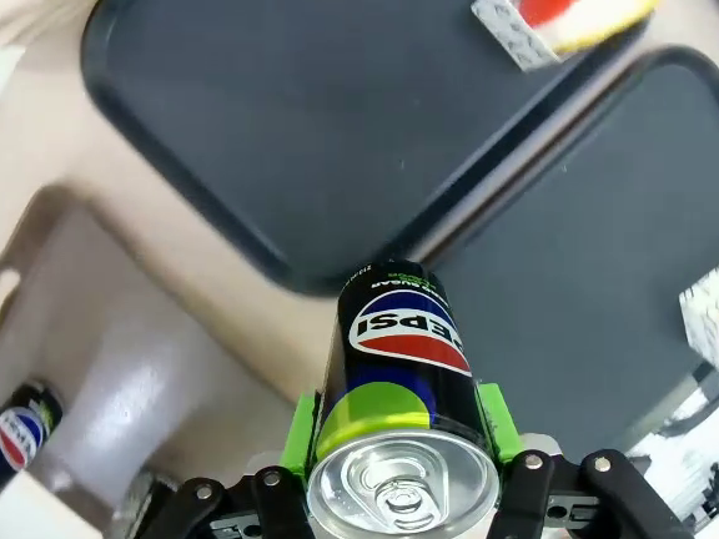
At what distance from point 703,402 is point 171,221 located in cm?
71.0

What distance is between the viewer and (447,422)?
0.325 ft

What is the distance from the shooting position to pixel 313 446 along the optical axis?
11.1 cm

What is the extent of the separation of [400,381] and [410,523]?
0.041m

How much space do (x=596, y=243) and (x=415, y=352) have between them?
225mm

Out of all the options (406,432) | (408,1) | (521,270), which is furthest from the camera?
(521,270)

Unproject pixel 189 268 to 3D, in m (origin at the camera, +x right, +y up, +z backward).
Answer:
(-0.115, 0.001, -0.289)

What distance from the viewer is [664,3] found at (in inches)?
9.01

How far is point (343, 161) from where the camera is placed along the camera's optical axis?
267mm

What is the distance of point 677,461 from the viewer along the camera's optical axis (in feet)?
1.825

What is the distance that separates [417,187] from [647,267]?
0.613 ft

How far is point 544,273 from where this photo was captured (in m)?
0.292

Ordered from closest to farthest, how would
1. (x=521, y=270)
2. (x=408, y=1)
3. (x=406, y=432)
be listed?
(x=406, y=432) → (x=408, y=1) → (x=521, y=270)

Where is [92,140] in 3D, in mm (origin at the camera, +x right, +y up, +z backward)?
(-179, 89, -260)

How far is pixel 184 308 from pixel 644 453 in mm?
648

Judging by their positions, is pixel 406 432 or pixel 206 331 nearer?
pixel 406 432

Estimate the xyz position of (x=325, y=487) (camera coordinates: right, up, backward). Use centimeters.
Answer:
(-0.9, -5.5, -10.4)

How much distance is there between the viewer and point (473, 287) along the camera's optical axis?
0.294 metres

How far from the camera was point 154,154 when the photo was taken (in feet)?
0.854

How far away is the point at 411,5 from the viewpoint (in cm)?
23.7

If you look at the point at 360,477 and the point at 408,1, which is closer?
the point at 360,477

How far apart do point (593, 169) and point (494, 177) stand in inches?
2.82

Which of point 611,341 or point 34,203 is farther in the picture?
point 611,341
